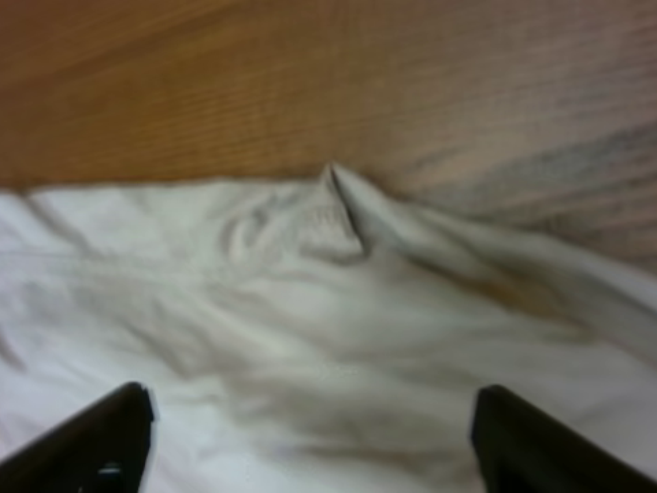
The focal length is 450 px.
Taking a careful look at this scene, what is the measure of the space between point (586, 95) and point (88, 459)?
0.194 meters

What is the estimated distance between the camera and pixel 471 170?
187 millimetres

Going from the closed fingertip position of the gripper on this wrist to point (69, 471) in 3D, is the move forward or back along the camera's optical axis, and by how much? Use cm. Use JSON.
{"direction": "back", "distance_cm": 3.2}

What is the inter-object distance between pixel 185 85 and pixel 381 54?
110mm

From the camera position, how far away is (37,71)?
0.926 ft

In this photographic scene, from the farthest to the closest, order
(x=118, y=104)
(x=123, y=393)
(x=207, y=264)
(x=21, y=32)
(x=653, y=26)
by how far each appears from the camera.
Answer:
(x=21, y=32) > (x=118, y=104) > (x=207, y=264) > (x=653, y=26) > (x=123, y=393)

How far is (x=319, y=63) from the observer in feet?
0.690

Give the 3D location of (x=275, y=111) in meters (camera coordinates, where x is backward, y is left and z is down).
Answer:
(-0.220, 0.026, -0.067)

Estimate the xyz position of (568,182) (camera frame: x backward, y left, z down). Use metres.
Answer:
(-0.175, -0.093, -0.025)

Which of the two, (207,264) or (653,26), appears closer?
(653,26)

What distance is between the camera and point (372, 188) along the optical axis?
0.661 feet

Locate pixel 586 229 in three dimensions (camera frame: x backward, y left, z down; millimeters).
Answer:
(-173, -99, -7)

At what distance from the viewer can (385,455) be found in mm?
190

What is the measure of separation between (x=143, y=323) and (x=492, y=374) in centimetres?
18.5

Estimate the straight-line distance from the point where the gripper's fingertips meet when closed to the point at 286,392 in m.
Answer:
0.120

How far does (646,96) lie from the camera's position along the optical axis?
0.540 ft

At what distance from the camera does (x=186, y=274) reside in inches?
9.50

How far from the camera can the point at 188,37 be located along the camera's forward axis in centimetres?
23.8

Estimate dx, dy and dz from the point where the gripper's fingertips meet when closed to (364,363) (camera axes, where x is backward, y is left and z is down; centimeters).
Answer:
(-10.6, -2.0, 1.8)

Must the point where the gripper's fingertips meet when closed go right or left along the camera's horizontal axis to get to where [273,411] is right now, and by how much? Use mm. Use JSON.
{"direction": "left", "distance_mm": 23}

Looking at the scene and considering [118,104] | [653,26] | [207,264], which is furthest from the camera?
[118,104]

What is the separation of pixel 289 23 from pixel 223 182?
0.085 metres

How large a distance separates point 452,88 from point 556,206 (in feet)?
0.211

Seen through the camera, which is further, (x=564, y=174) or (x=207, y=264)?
(x=207, y=264)

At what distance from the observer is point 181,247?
0.799 ft

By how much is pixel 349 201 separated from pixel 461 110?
0.201ft

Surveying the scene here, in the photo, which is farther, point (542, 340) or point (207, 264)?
point (207, 264)
